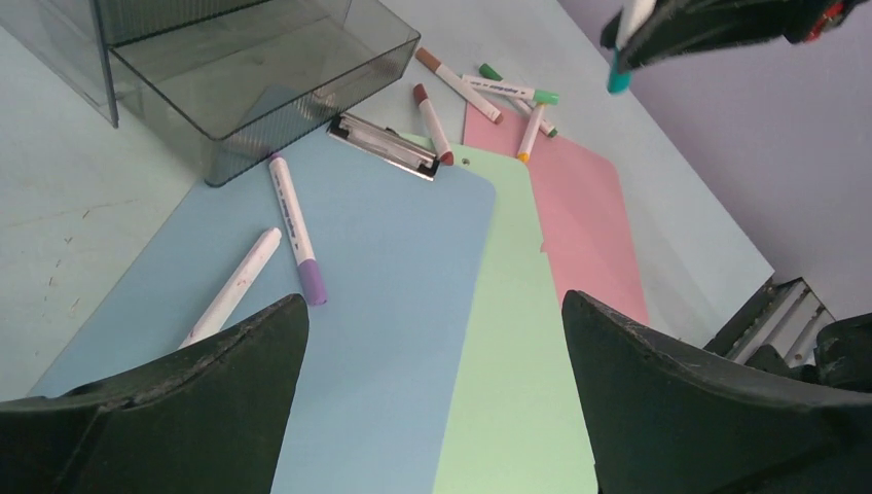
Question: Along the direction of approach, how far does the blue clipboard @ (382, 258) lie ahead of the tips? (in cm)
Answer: 12.5 cm.

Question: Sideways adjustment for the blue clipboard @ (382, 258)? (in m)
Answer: Left: 0.040 m.

